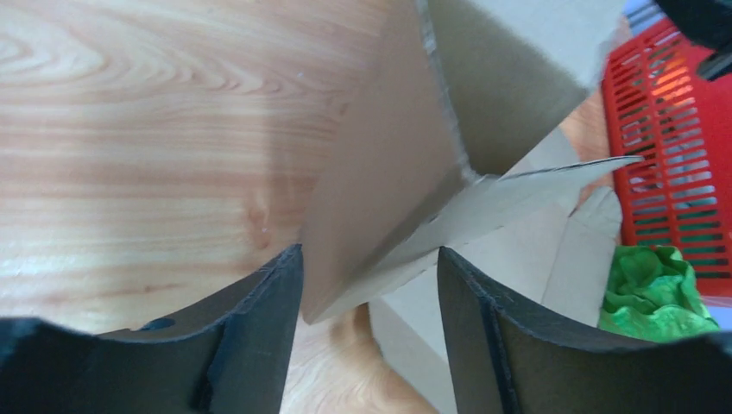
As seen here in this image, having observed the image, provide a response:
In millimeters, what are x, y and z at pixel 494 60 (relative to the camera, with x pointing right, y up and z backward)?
(33, 41, -102)

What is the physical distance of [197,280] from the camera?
0.205 meters

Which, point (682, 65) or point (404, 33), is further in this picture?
point (682, 65)

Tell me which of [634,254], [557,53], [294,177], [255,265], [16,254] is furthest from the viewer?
[634,254]

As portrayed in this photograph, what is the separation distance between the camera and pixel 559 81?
0.320 feet

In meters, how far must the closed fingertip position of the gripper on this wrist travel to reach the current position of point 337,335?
0.119

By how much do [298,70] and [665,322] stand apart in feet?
1.337

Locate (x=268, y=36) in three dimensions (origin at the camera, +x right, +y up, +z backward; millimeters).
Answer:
(-74, 124, -263)

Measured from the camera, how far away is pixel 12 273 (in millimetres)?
163

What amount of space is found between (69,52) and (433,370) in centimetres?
30.1

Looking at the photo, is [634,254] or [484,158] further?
[634,254]

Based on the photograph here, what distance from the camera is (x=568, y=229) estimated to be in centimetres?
44.4

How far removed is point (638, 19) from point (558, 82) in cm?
92.9

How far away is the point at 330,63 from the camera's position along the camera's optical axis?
29.1cm

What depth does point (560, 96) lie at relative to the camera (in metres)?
0.100

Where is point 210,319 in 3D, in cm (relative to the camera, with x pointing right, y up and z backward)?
(-3.4, -2.3, -7.7)

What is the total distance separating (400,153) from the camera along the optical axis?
0.116 m

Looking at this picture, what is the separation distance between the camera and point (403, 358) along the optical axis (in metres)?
0.268

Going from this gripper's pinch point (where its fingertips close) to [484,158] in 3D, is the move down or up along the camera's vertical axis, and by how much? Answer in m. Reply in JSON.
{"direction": "up", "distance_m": 0.035}

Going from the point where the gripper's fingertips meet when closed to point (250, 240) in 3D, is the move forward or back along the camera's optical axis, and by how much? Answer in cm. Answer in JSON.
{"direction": "forward", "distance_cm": 7.8}

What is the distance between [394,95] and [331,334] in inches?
6.83

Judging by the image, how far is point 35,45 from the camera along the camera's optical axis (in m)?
0.185

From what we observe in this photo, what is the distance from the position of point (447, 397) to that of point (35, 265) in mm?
265

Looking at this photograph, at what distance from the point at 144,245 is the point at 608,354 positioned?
8.30 inches

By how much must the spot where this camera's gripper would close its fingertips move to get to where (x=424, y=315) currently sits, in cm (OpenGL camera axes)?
(4.1, -6.4, -14.1)

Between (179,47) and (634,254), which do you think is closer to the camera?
(179,47)

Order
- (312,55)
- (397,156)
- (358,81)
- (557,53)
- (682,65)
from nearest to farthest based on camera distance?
(557,53) < (397,156) < (312,55) < (358,81) < (682,65)
